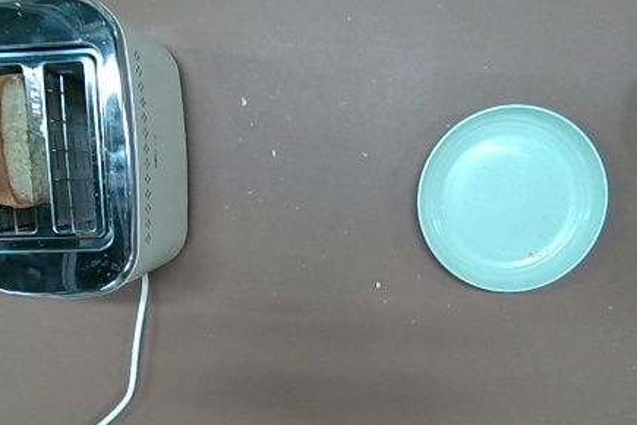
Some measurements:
In this image, is the plate seen at x=511, y=198 narrower than 20 inches?
(1) No
(2) Yes
(2) Yes
